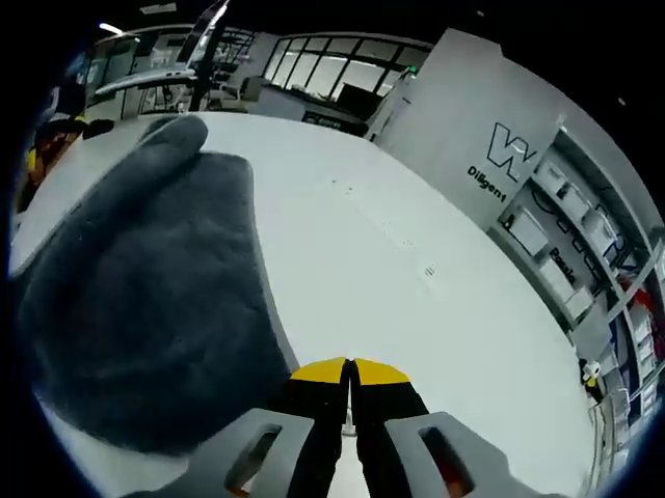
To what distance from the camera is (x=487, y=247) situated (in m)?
0.61

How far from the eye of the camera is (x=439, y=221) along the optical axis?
1.885 feet

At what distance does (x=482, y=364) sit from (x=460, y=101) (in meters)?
2.38

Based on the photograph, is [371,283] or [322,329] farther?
[371,283]

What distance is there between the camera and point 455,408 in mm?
157

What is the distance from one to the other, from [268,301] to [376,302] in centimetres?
11.7

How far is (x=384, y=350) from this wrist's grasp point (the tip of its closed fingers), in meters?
0.08

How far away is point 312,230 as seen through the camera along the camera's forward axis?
30.4 centimetres

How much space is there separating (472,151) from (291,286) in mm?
2212

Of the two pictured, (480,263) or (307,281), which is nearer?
(307,281)

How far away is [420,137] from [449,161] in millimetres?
392

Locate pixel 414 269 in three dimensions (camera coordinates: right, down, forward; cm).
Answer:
(10.5, 1.7, 32.3)

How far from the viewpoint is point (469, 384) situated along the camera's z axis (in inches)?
7.26

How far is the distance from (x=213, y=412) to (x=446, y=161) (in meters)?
2.34

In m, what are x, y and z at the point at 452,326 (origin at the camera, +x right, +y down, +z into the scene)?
(0.140, 0.089, 0.252)

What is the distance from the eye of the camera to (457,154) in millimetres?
1773

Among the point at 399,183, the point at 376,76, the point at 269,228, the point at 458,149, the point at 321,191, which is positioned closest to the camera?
the point at 269,228

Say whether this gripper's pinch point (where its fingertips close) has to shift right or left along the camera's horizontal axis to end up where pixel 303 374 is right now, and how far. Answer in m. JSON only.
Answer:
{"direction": "left", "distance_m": 0.029}

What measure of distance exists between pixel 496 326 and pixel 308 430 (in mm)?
356

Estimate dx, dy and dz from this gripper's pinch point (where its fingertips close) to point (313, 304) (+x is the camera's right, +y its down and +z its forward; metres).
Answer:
(-0.041, -0.011, 0.078)

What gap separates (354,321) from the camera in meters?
0.21

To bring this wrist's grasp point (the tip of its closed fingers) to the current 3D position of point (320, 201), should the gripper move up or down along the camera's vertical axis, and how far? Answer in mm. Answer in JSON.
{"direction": "up", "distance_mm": 156}

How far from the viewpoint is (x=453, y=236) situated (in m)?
0.53

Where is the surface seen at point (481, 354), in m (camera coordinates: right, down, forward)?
(0.178, 0.126, 0.227)

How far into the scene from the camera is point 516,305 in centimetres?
38.0

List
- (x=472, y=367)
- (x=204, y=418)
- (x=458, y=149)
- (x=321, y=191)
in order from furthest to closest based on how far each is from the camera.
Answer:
1. (x=458, y=149)
2. (x=321, y=191)
3. (x=472, y=367)
4. (x=204, y=418)
